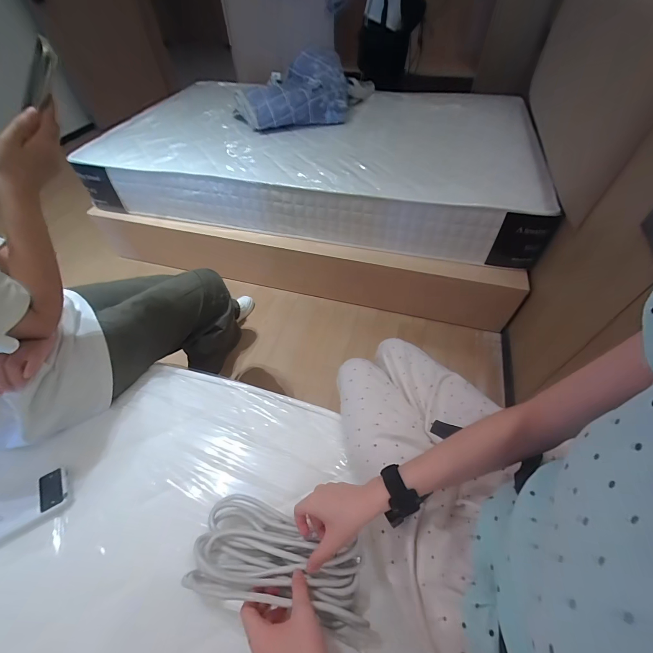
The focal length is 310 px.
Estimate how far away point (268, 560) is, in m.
0.370
